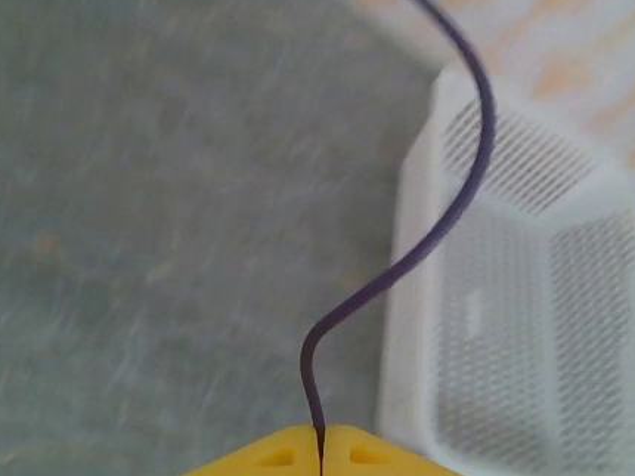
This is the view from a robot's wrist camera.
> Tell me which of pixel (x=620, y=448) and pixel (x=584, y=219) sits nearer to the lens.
Pixel (x=620, y=448).
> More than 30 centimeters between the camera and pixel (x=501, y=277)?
Yes.
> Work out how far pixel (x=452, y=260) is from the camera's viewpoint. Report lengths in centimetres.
Approx. 55.7 centimeters.
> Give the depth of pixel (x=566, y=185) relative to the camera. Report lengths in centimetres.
Approx. 60.5 centimeters.
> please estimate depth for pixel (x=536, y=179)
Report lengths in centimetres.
Approx. 60.1 centimeters.
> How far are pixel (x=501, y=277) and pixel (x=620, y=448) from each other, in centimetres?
Approx. 18.3 centimeters.
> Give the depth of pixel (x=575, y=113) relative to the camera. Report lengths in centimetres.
Approx. 64.8 centimeters.
